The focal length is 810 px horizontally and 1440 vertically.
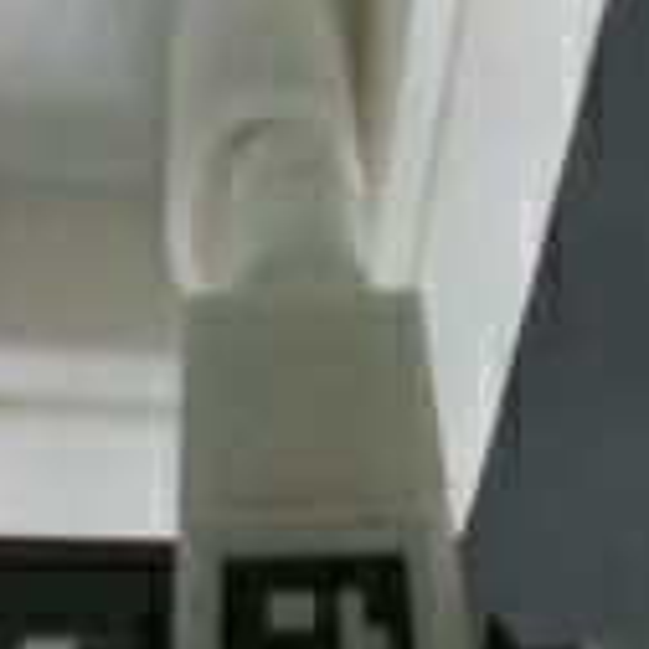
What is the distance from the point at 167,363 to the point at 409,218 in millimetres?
47

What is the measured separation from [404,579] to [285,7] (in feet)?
0.24

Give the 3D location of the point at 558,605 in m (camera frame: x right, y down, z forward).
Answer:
(0.066, 0.045, 0.237)

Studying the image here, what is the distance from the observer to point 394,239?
5.55 inches

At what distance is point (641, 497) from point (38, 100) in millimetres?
162

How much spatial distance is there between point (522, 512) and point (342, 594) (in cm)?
15.0

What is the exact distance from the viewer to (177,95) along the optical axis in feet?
0.45

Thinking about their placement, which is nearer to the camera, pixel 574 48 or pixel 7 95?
pixel 574 48

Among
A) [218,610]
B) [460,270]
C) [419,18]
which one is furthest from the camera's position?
[460,270]

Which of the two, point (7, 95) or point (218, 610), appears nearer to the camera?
point (218, 610)

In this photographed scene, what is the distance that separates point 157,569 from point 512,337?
10.6 centimetres

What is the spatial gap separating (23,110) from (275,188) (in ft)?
0.24

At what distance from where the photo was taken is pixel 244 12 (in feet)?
0.44

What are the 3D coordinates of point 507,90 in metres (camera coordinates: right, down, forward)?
(0.029, -0.021, 0.129)

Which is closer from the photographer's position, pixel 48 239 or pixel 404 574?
pixel 404 574

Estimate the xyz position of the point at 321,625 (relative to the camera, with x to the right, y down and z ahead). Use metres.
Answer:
(0.000, 0.016, 0.076)

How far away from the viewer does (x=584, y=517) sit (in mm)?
222

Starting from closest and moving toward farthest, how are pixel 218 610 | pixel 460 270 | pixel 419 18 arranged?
pixel 218 610 → pixel 419 18 → pixel 460 270

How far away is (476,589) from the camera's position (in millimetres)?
230

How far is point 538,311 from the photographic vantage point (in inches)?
7.46

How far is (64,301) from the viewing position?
0.15 metres

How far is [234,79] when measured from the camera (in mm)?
125

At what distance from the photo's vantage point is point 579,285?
18.8 centimetres
